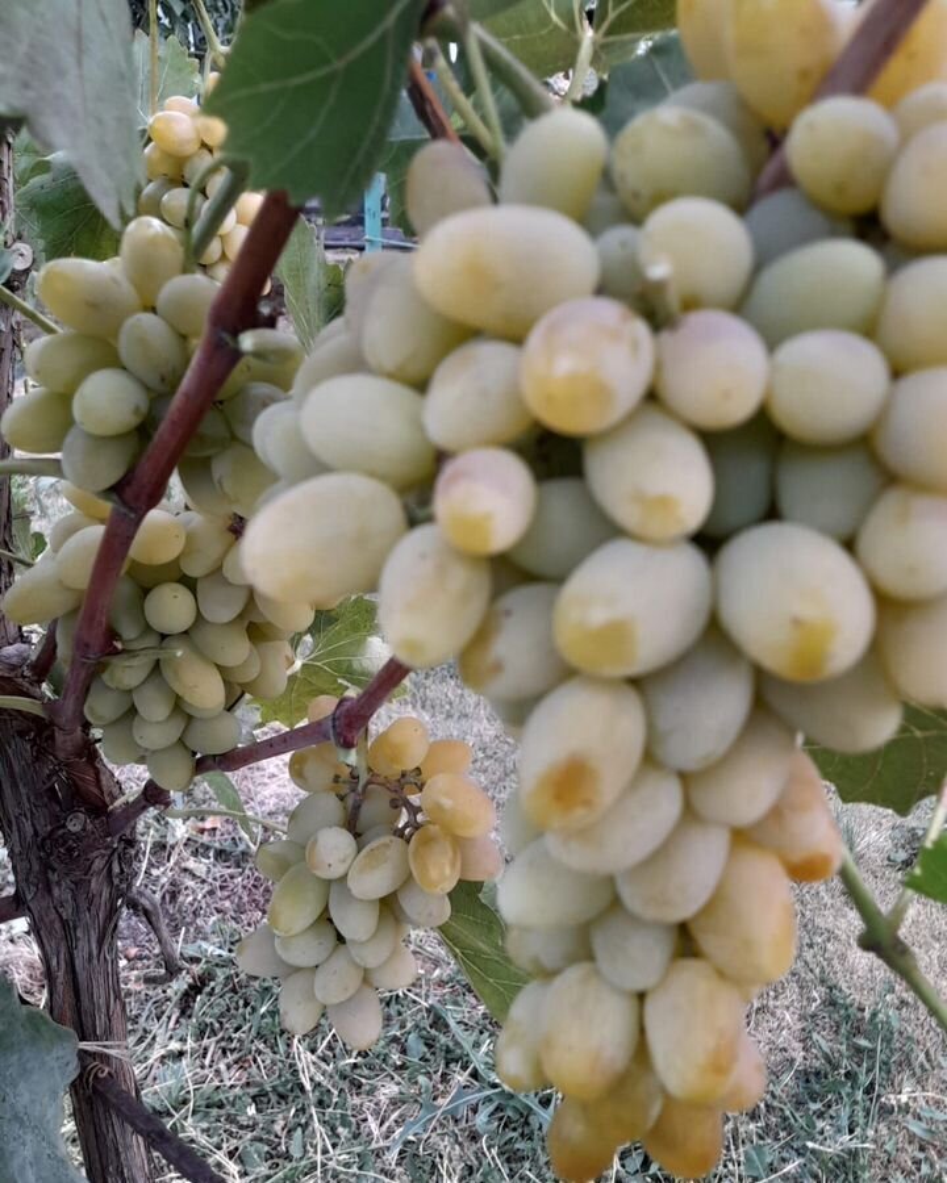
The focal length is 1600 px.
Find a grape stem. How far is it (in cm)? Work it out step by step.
Pixel: (167, 452)
Opposite edges: (57, 748), (278, 192)
Apparent size = sqrt((278 - 57)^2 + (748 - 192)^2) = 598 px
Real size: about 25.8 cm
Distance = focal length * real size / apparent size = 1600 * 25.8 / 598 = 69.0 cm
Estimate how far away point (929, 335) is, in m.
0.503
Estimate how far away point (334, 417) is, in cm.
53.7
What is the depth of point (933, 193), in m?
0.503
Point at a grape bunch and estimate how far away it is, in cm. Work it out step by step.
Pixel: (366, 872)
Opposite edges: (292, 1032), (426, 730)
Apparent size = sqrt((426 - 292)^2 + (1032 - 730)^2) = 330 px
Real size: about 19.2 cm
Distance = focal length * real size / apparent size = 1600 * 19.2 / 330 = 93.1 cm
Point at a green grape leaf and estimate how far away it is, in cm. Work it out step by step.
Pixel: (482, 949)
Opposite edges: (458, 883), (505, 1016)
Apparent size = sqrt((505 - 458)^2 + (1016 - 883)^2) = 141 px
Real size: about 8.7 cm
Distance = focal length * real size / apparent size = 1600 * 8.7 / 141 = 98.7 cm
